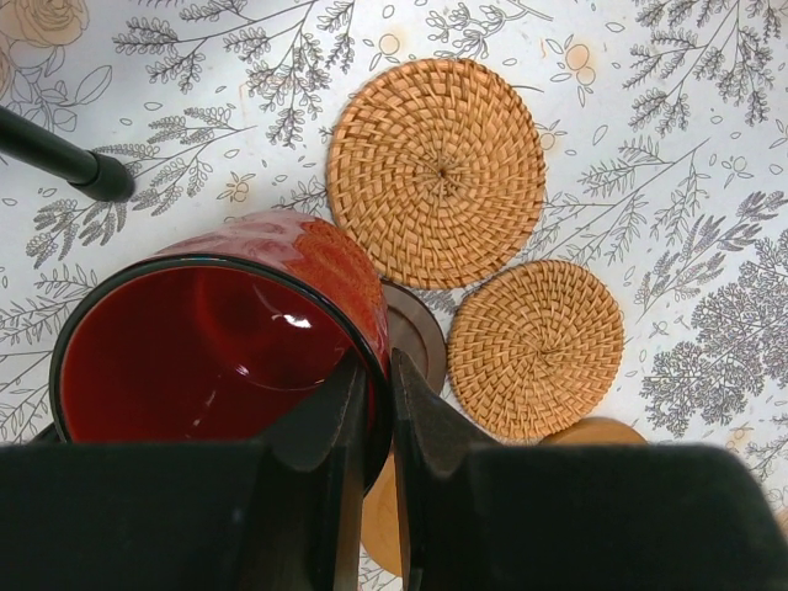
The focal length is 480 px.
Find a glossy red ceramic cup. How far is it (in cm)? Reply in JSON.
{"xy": [209, 337], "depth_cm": 17.3}
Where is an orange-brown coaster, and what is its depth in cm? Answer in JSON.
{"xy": [436, 160], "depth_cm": 22.7}
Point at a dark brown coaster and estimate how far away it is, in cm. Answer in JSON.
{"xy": [414, 329], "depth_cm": 23.9}
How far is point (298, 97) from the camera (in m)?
0.214
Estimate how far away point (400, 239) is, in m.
0.231
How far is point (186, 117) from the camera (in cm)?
20.8
